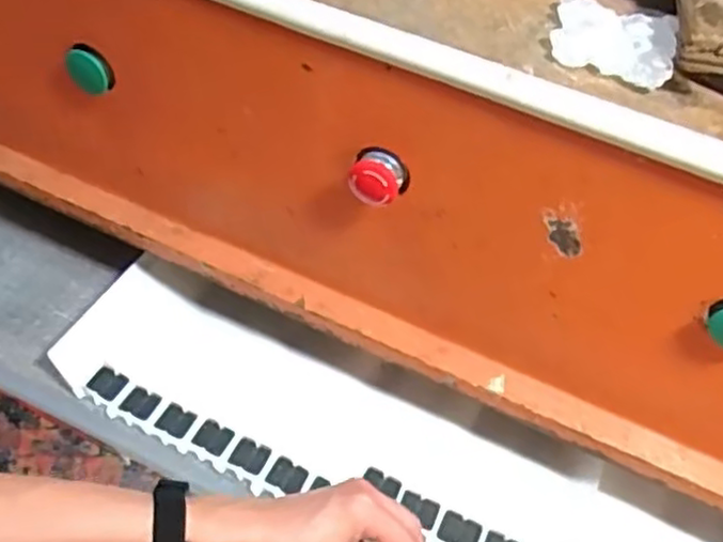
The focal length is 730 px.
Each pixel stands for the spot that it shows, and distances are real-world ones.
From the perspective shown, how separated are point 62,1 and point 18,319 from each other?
0.332m

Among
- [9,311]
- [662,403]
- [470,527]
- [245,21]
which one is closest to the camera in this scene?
[245,21]

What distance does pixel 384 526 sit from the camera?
20.33 inches

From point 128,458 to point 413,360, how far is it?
0.916 feet

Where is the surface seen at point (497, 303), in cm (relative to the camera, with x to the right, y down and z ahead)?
(10.6, 2.5, 57.8)

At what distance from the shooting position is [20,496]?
1.490 ft

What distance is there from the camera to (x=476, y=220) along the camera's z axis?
0.530 m

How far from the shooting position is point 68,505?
1.519ft

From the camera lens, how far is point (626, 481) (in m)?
0.670

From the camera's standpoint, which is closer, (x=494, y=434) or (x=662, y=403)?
(x=662, y=403)

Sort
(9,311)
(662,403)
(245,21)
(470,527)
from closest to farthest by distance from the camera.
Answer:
(245,21)
(662,403)
(470,527)
(9,311)

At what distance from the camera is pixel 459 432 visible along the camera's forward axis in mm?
692

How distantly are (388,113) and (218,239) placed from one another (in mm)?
243

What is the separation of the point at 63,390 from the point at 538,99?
1.660 ft

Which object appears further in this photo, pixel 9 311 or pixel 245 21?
pixel 9 311

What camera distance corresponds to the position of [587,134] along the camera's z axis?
0.438m

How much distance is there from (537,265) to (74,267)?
0.507 meters

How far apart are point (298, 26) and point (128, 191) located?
0.283 meters

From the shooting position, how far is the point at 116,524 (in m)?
0.471

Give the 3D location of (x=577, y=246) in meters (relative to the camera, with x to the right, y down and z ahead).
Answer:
(0.148, -0.017, 0.505)

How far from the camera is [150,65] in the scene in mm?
555

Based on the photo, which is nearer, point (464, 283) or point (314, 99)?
point (314, 99)

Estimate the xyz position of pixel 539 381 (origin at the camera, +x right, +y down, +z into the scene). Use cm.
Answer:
(14.7, 9.1, 60.9)
